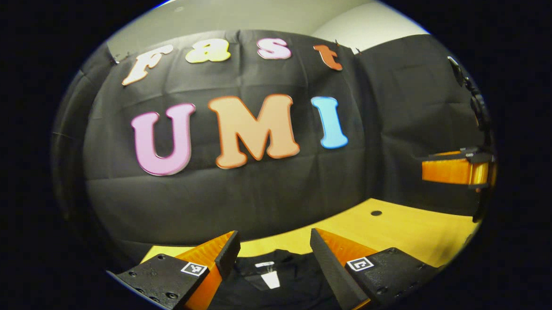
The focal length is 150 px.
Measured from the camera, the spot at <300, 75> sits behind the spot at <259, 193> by 89mm.
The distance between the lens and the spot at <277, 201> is 541mm.
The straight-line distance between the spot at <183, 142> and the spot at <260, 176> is 317mm.
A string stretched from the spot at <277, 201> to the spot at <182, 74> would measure 758mm.
